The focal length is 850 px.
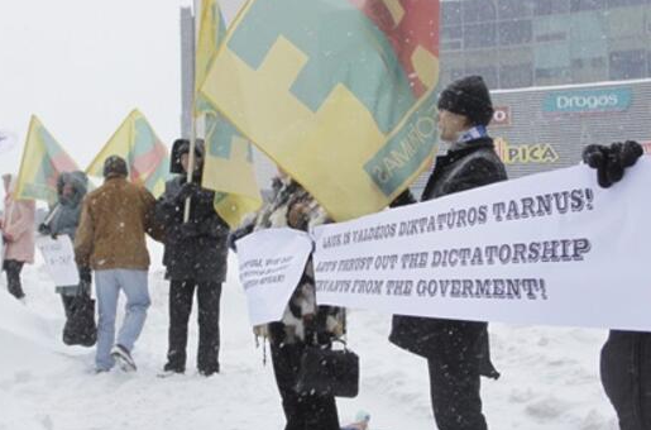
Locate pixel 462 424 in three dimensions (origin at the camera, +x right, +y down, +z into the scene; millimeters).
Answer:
(517, 792, 3229)

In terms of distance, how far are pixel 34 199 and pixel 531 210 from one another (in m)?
9.45

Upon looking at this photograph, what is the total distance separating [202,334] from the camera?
7200 mm

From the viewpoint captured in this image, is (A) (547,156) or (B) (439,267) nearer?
(B) (439,267)

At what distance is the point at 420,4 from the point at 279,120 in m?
0.81

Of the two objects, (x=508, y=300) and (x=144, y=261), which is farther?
(x=144, y=261)

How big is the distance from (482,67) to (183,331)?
41.8 metres

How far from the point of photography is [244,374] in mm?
7347

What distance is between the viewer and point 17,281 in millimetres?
12012

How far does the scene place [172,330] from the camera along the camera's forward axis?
735 centimetres

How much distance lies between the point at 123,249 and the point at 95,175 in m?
2.87

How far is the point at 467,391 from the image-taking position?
3237 mm

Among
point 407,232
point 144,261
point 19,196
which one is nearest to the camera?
point 407,232

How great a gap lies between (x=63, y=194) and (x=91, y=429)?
4.01 m

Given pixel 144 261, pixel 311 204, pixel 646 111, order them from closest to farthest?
pixel 311 204, pixel 144 261, pixel 646 111

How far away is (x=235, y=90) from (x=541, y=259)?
1639 millimetres

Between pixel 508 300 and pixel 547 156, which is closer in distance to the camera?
pixel 508 300

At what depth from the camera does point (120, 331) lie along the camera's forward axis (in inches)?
294

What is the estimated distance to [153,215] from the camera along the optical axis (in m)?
7.59

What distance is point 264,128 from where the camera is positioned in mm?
3502

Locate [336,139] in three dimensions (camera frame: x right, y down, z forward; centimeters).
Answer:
(5, -32, 357)

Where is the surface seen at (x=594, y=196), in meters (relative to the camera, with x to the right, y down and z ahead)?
(0.67, -0.05, 2.11)

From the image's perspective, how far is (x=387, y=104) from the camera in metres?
3.65
